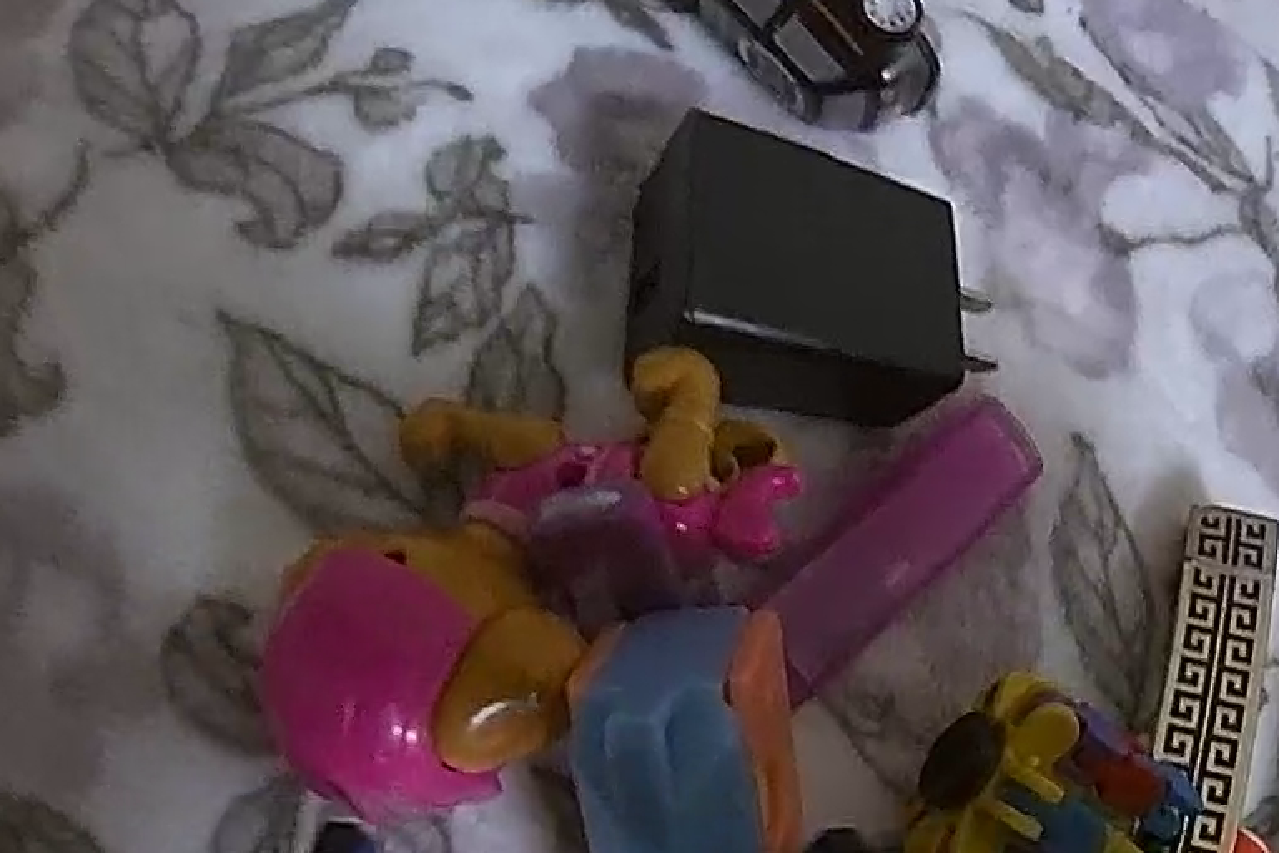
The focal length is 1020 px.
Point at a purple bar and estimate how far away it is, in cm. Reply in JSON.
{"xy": [917, 512], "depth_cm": 16.7}
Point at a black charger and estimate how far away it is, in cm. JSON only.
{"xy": [807, 273], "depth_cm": 15.0}
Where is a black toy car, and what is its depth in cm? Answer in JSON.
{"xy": [825, 32], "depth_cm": 16.5}
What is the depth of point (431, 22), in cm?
17.6
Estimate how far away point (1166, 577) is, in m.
0.188
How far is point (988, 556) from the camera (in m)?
0.179
